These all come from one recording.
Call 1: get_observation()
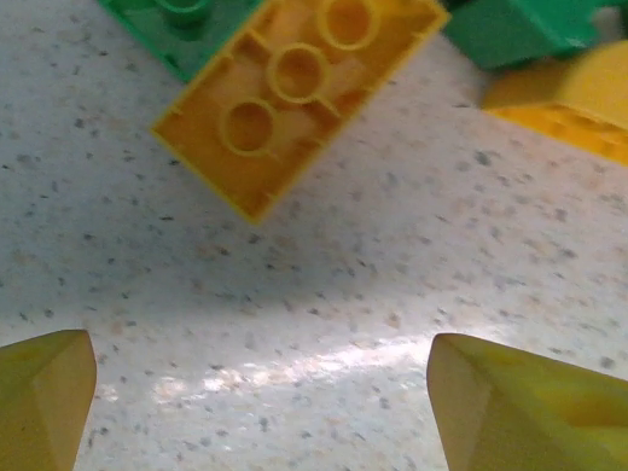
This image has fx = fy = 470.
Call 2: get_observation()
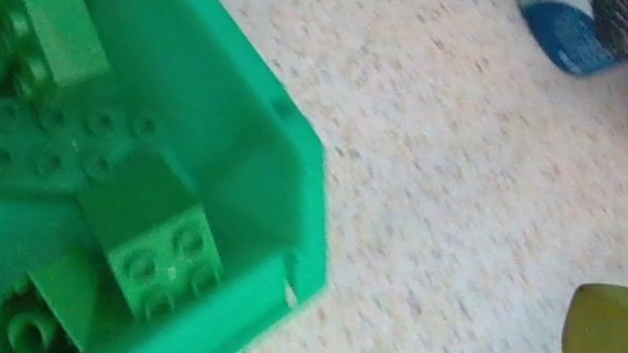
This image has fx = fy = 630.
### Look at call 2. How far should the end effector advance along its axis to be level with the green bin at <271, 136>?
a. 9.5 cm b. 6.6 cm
a. 9.5 cm

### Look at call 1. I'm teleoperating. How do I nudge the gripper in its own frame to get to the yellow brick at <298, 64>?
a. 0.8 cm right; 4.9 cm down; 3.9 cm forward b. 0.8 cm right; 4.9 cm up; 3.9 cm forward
b. 0.8 cm right; 4.9 cm up; 3.9 cm forward

